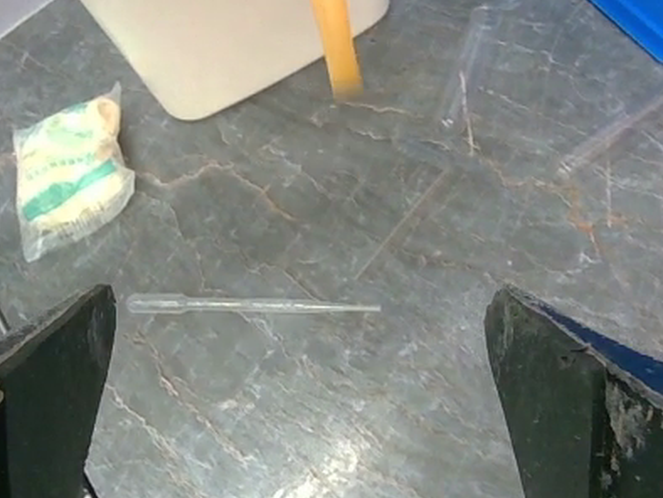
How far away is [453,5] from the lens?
0.465 m

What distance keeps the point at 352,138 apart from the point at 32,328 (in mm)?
331

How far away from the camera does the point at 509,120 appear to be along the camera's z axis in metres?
0.410

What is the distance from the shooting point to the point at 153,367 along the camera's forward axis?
1.258ft

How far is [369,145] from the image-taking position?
0.424 m

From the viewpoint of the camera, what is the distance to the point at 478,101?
16.54 inches

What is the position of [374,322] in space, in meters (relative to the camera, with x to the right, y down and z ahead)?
(0.023, 0.040, 0.367)

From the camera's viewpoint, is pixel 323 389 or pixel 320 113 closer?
pixel 323 389

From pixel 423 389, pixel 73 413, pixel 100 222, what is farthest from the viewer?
pixel 100 222

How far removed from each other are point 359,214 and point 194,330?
12.0 centimetres

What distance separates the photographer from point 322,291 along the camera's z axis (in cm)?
38.3

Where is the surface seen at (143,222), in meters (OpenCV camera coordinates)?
(-0.125, -0.017, 0.435)

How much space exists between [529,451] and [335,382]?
23.4 cm

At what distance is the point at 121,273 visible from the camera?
419 millimetres

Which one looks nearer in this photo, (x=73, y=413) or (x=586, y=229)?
(x=73, y=413)

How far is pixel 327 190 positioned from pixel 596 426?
1.068ft

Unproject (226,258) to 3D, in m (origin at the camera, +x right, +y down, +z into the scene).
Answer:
(-0.065, 0.006, 0.408)

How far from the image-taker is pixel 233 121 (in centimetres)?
45.9

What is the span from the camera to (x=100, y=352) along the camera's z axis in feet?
0.458

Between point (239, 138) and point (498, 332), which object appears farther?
point (239, 138)

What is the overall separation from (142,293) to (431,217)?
0.183m

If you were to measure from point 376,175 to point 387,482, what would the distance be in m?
0.180

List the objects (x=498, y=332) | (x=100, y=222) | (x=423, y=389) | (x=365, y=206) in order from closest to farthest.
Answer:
(x=498, y=332) → (x=423, y=389) → (x=365, y=206) → (x=100, y=222)
